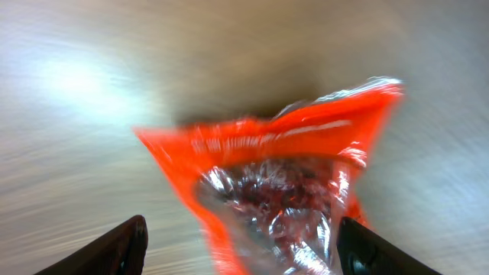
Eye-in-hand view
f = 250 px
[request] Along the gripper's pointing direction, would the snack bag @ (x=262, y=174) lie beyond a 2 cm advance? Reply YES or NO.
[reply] YES
